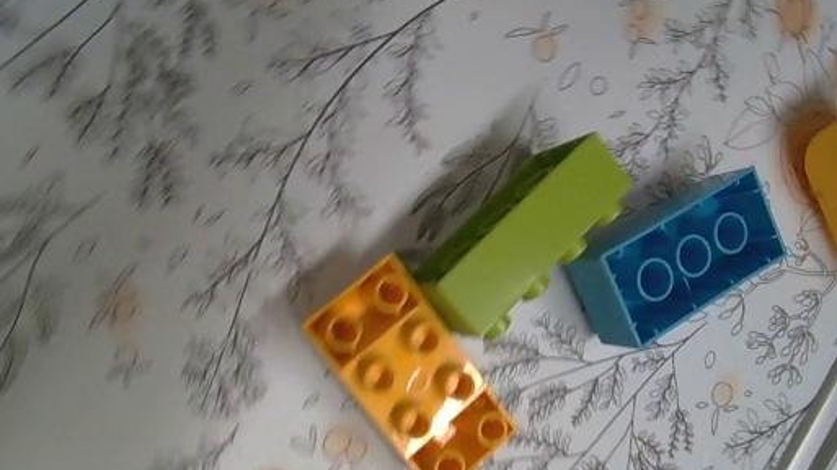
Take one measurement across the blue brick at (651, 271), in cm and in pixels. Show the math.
Actual span ≈ 6.8 cm
Opposite edges: (584, 312), (768, 200)
Span in the image = √((768 − 584)² + (312 − 200)²) = 215 px
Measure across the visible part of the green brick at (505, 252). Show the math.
Actual span ≈ 6.5 cm
Opposite edges: (440, 314), (612, 154)
Span in the image = √((612 − 440)² + (314 − 154)²) = 235 px
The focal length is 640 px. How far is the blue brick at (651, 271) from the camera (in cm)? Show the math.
Depth = focal length × actual span ÷ span in the image = 640 × 6.8 ÷ 215 = 20.2 cm
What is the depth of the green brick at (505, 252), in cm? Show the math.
Depth = focal length × actual span ÷ span in the image = 640 × 6.5 ÷ 235 = 17.7 cm
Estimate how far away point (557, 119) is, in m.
0.20
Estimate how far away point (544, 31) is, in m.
0.20
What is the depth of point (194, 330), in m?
0.18
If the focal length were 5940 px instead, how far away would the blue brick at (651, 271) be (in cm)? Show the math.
Depth = focal length × actual span ÷ span in the image = 5940 × 6.8 ÷ 215 = 187.9 cm
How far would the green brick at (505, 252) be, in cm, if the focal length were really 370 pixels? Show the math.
Depth = focal length × actual span ÷ span in the image = 370 × 6.5 ÷ 235 = 10.2 cm
